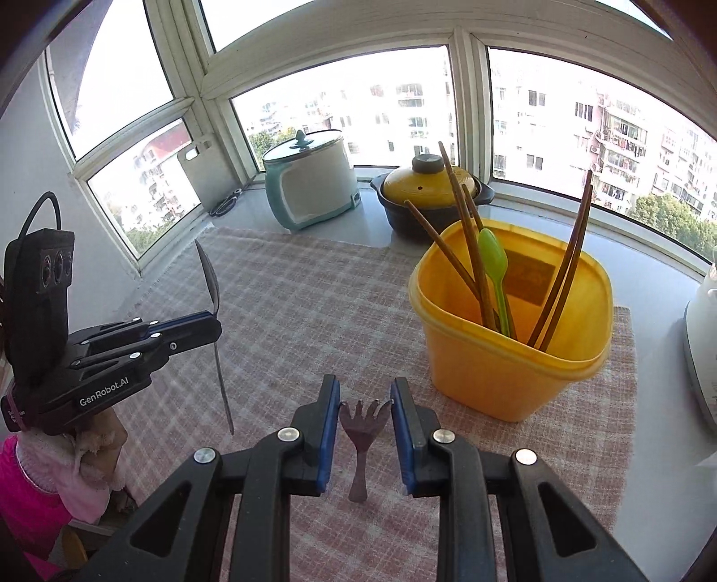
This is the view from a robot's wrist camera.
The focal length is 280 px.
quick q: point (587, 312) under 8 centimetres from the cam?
No

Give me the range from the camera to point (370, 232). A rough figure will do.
46 centimetres

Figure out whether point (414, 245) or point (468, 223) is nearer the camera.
Point (468, 223)

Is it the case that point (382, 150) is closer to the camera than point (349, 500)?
No

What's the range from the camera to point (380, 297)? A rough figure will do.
36 centimetres

